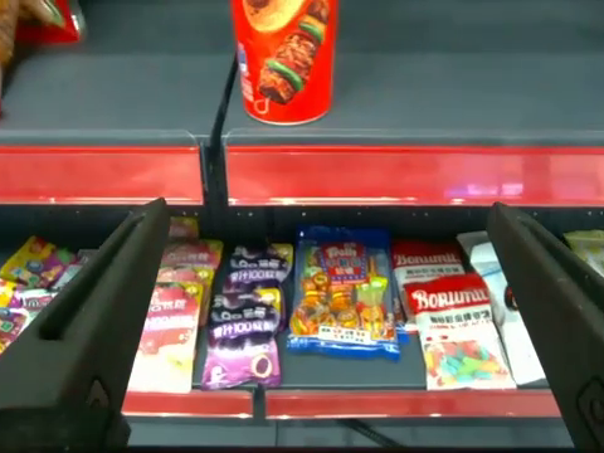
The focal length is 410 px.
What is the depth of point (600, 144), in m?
0.276
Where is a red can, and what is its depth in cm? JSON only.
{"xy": [281, 57], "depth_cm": 25.5}
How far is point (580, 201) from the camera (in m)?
0.283
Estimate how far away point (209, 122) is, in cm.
29.3
